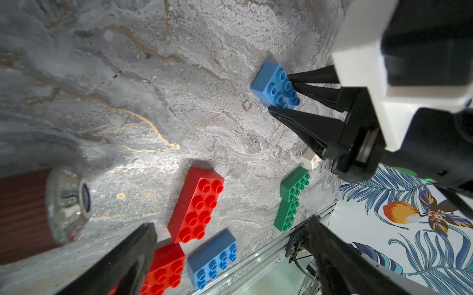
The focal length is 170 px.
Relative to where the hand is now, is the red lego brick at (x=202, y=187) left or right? Left.
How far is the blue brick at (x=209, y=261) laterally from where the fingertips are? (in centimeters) 2.9 cm to the left.
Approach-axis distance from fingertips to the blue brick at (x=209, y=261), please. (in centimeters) Around 5.5 cm.
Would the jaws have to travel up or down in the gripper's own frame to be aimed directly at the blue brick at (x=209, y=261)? Down.
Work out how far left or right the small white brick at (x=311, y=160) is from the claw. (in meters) 0.144 m to the right.
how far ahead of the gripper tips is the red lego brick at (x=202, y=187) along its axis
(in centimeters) Around 4.9 cm.
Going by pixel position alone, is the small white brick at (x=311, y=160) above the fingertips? Yes.
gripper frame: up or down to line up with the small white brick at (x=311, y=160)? Down.
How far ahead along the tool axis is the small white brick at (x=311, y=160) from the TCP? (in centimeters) Around 19.2 cm.
